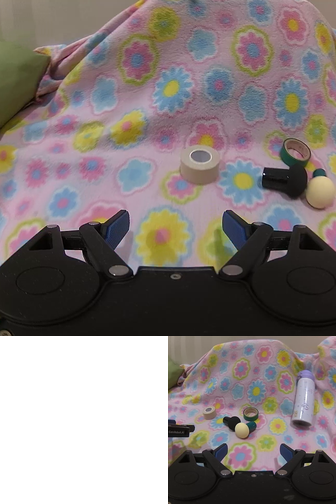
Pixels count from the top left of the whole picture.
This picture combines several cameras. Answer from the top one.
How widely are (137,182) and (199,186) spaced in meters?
0.074

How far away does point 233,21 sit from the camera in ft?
0.709

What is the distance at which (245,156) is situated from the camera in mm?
256

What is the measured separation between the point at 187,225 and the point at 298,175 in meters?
0.135

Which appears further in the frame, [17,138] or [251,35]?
[17,138]

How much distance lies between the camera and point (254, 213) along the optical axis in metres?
0.186

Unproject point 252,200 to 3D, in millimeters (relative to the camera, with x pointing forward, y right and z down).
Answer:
(200, 95, 37)

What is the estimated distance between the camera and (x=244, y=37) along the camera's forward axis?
222 millimetres

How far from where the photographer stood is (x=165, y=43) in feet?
0.812

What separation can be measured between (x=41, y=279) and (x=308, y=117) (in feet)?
1.139

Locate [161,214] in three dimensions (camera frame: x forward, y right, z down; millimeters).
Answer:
(197, -7, 48)

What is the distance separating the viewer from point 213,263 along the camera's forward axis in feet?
0.492

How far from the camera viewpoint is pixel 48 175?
232 millimetres

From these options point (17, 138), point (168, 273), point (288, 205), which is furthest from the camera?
point (17, 138)

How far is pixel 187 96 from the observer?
10.01 inches

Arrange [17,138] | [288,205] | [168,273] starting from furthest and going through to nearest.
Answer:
[17,138]
[288,205]
[168,273]

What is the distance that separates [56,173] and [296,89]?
0.375m

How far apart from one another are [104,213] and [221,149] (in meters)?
0.177

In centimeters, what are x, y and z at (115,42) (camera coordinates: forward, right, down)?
(24.5, -8.5, -19.5)

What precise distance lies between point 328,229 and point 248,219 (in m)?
0.098

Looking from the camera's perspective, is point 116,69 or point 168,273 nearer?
point 168,273

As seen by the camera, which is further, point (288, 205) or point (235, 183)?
point (235, 183)

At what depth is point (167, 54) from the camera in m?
0.257
